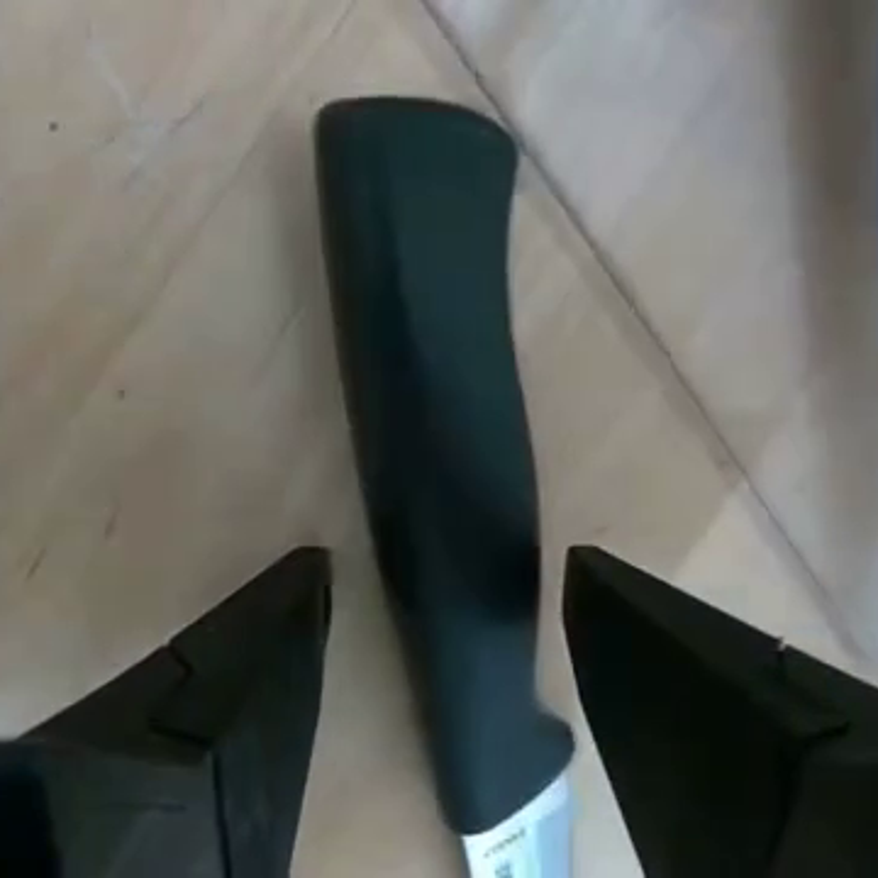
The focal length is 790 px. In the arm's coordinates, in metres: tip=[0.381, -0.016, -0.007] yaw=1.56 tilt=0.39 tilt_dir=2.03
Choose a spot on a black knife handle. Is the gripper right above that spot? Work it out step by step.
Black knife handle: at (418, 440)
Spot straight below the gripper: (437, 575)
Error right in the picture ≈ -0.006 m
Error up in the picture ≈ 0.021 m
Picture right, in the arm's axes = (cos(yaw), sin(yaw)) = (cos(1.56), sin(1.56)) = (0.011, 1.000)
Picture up, in the arm's axes = (-sin(yaw), cos(yaw)) = (-1.000, 0.011)
Move = error right × picture right + error up × picture up = -0.006 × (0.011, 1.000) + 0.021 × (-1.000, 0.011) = (-0.021, -0.006) m
Target = tip + move = (0.381, -0.016) + (-0.021, -0.006) = (0.360, -0.022) m
Distance to move = √((-0.021)² + (-0.006)²) = 0.022 m
Lined up (within 0.02 m)? 0.022 ≥ 0.02, so no
